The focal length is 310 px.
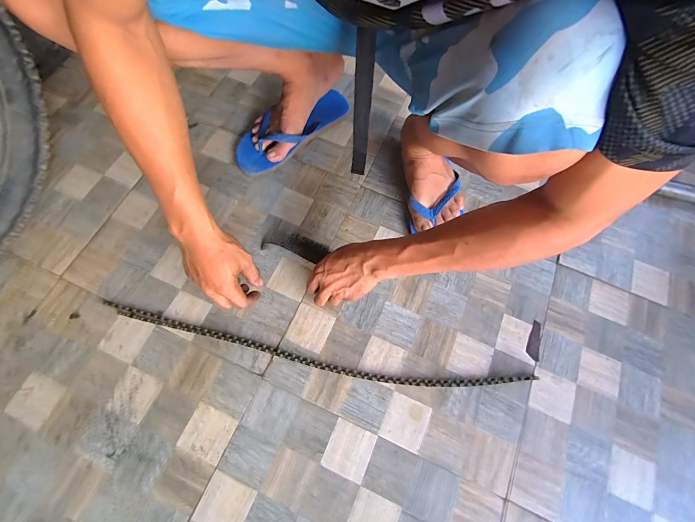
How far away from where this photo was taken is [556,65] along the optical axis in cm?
18.3

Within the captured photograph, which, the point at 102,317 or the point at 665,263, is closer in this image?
the point at 102,317

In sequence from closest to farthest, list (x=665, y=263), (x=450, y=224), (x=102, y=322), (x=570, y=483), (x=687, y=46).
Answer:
(x=687, y=46) → (x=450, y=224) → (x=570, y=483) → (x=102, y=322) → (x=665, y=263)

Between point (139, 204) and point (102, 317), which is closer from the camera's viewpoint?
point (102, 317)

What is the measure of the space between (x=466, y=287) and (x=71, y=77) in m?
0.960

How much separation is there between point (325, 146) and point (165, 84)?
359 mm

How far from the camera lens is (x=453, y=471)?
454 millimetres

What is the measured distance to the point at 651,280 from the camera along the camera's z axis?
0.577 metres

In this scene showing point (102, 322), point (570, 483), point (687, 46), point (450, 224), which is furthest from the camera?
point (102, 322)

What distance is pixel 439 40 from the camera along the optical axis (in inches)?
10.18

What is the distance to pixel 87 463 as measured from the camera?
0.452 meters

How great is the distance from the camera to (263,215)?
1.969 ft

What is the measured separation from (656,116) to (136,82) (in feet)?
1.438

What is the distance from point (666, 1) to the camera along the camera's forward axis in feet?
0.515

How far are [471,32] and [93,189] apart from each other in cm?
69.4

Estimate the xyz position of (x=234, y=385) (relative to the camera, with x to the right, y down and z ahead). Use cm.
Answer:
(-17.9, 19.6, 49.7)

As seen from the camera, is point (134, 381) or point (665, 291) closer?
point (134, 381)

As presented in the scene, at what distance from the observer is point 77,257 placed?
55.9 centimetres

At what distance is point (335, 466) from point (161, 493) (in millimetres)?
245

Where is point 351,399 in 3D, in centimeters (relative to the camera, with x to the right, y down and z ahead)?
(0.6, 21.5, 48.8)

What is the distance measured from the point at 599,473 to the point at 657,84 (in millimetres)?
532

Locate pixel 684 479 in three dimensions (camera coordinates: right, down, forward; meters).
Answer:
(0.493, 0.320, 0.461)

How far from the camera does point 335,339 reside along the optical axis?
52.2 cm
